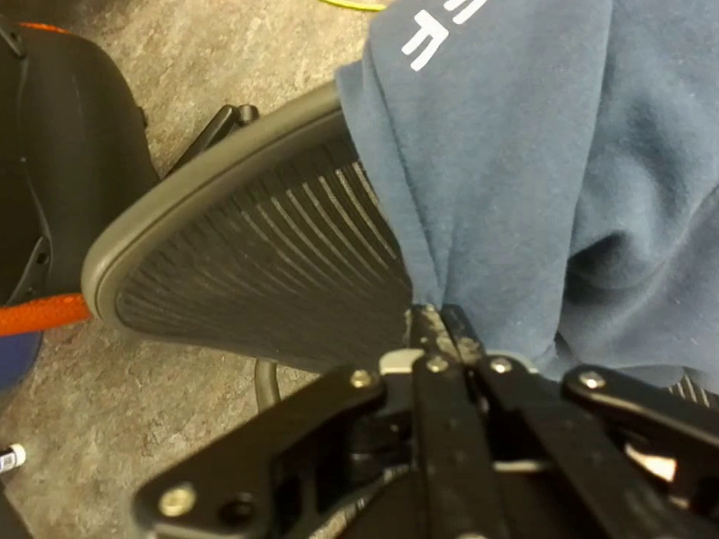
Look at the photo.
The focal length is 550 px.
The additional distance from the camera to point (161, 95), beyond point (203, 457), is 1.321 m.
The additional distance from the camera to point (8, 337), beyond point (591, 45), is 1.248 m.
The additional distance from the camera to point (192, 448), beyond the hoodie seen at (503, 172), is 1.215 m.
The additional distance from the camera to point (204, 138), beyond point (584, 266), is 1.036 m.
